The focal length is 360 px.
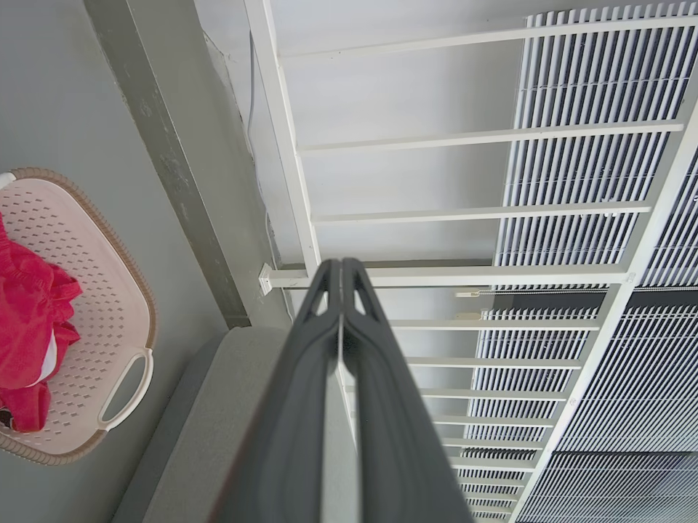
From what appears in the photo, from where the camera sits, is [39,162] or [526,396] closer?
[39,162]

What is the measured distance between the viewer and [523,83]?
2.393ft

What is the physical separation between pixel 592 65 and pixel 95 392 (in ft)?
3.25

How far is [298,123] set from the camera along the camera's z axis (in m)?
0.98

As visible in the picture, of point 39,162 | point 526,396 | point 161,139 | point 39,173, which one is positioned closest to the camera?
point 39,173

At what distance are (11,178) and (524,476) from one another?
1877 mm

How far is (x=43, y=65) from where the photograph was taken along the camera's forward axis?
1.432 ft

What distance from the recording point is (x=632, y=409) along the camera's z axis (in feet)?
4.30

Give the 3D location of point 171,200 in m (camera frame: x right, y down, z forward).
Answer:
(-0.373, -0.128, 0.719)

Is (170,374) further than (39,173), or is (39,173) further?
(170,374)

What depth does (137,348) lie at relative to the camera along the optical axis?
1.515ft

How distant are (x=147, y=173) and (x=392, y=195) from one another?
27.18 inches

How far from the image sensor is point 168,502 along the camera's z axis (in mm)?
502

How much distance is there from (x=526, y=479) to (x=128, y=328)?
5.559 feet

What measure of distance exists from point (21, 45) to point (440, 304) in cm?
121.8

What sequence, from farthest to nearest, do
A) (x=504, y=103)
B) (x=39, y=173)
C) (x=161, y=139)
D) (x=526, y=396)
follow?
1. (x=526, y=396)
2. (x=504, y=103)
3. (x=161, y=139)
4. (x=39, y=173)

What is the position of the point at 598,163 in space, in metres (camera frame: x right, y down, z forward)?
(0.543, -0.216, 0.786)

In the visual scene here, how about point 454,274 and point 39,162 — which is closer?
point 39,162

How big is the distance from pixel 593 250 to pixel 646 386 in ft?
2.17

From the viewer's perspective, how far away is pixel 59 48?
46.1 centimetres

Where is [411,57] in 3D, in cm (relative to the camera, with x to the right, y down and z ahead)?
(15.2, -50.3, 86.1)

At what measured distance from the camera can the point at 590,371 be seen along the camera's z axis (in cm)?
111.9

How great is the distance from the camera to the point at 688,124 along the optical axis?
2.235 feet
